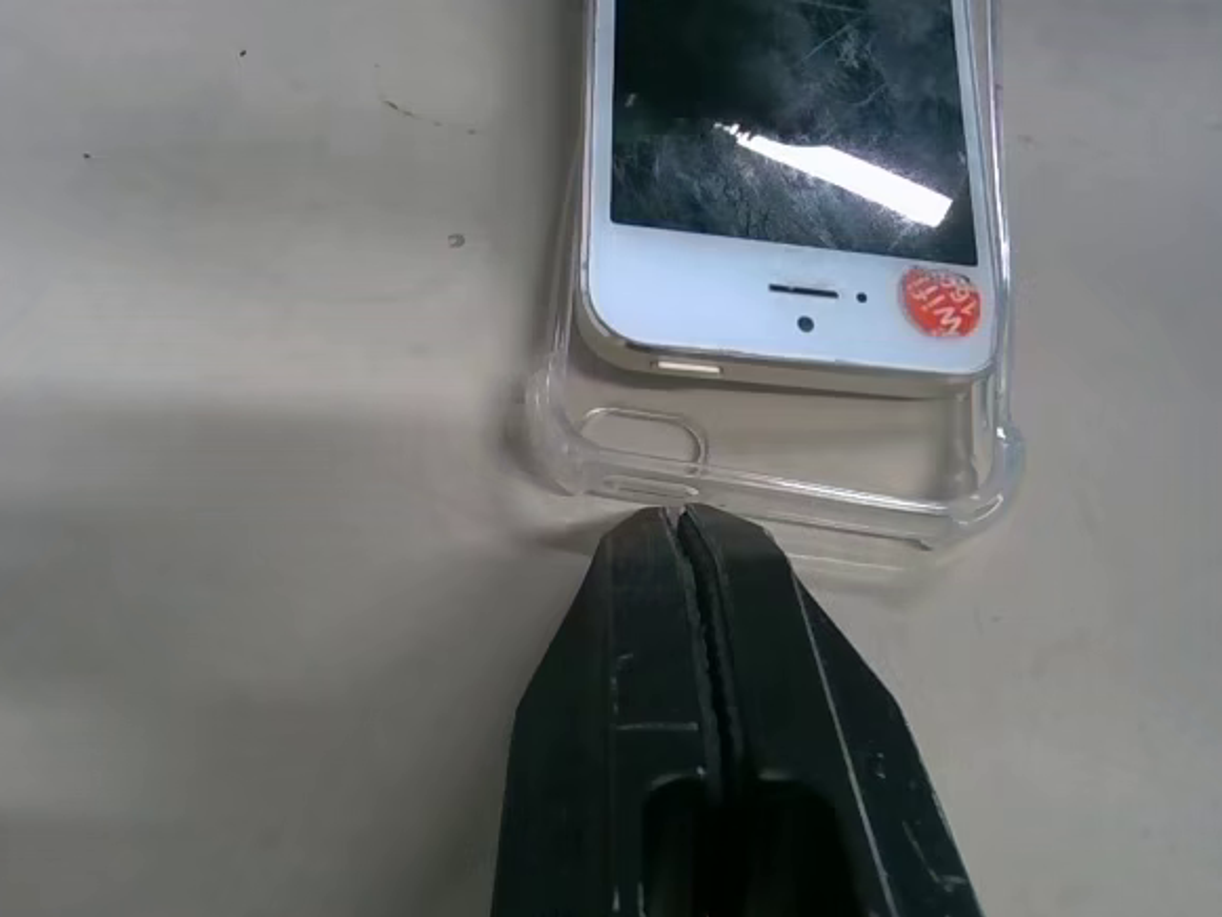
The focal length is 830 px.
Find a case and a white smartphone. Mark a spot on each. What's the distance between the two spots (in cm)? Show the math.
Case: pixel (867, 482), depth: about 10.6 cm
White smartphone: pixel (789, 209), depth: about 10.3 cm
Offset in the image plane: about 3.6 cm
Depth offset = 10.6 - 10.3 = 0.3 cm
Distance = sqrt(offset in the image plane^2 + depth offset^2) = sqrt(3.6^2 + 0.3^2) = 3.6 cm
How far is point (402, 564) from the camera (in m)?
0.098
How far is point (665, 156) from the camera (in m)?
0.102
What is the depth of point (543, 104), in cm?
11.9
